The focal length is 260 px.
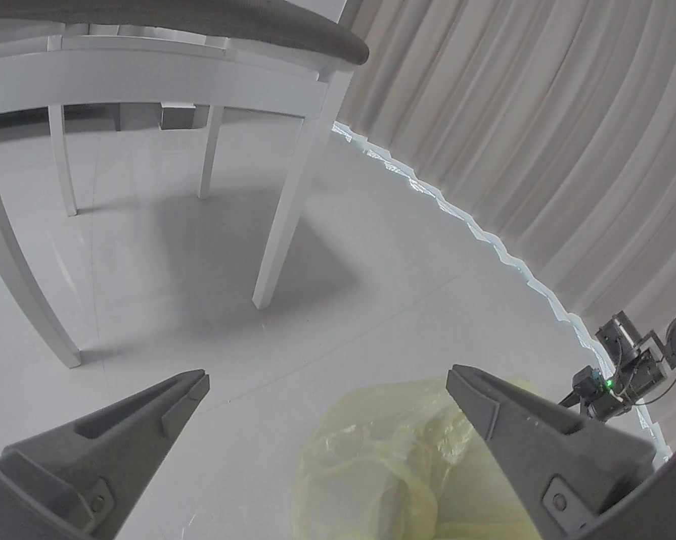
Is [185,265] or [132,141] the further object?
[132,141]

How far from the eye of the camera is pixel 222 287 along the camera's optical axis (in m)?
0.48

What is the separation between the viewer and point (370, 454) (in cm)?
15.0

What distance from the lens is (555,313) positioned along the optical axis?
1012 mm

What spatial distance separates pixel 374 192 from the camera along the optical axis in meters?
1.10

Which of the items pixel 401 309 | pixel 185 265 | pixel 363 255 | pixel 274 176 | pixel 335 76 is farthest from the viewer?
pixel 274 176

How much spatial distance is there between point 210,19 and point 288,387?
455mm

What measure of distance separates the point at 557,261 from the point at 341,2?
2.17 m

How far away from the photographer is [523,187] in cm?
105.6

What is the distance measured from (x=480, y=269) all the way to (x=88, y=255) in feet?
3.93

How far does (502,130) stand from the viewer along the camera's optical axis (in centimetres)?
103.4

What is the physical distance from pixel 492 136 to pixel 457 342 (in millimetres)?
1029

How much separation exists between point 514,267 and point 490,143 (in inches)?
24.22

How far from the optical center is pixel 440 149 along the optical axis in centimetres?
127.4

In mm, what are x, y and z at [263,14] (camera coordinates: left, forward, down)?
(50, 127, -178)

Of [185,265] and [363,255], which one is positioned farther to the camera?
[363,255]

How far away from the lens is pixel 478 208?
1263mm

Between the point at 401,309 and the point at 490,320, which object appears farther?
the point at 490,320

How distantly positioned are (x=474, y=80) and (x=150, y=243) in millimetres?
1512

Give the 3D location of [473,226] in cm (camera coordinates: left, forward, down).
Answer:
(-70.9, 127.5, -21.7)

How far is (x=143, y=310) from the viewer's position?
374mm

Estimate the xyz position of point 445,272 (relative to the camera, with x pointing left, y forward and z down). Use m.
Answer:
(-0.355, 0.841, 0.012)

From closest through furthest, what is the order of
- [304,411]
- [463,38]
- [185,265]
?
[304,411], [185,265], [463,38]
